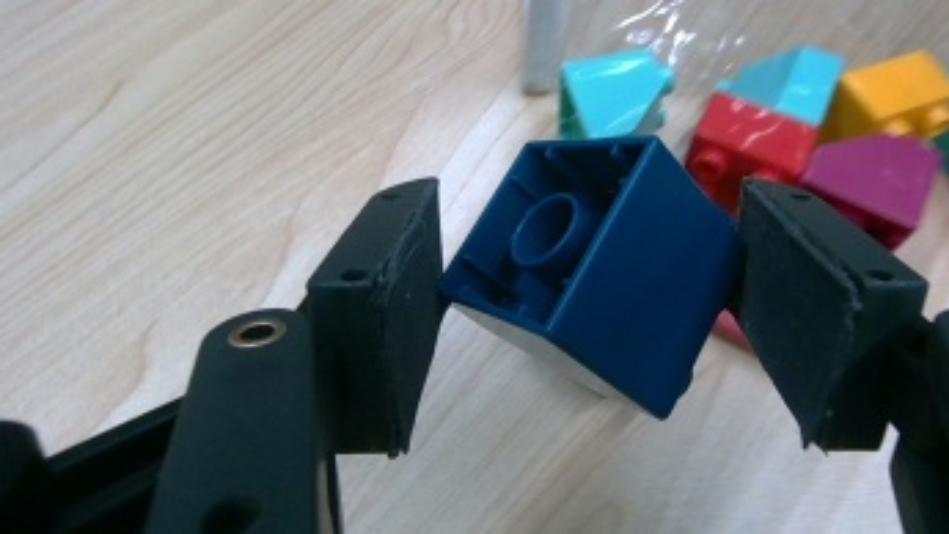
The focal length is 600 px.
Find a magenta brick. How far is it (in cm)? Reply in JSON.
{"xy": [873, 177], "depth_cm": 16.0}
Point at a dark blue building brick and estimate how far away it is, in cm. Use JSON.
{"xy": [595, 271], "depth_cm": 9.1}
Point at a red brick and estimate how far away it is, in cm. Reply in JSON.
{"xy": [744, 147], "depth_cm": 16.6}
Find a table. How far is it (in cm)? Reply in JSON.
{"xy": [177, 83], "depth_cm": 22.1}
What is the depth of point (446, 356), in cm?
16.9
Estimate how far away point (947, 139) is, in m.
0.20
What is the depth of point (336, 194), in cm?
19.7
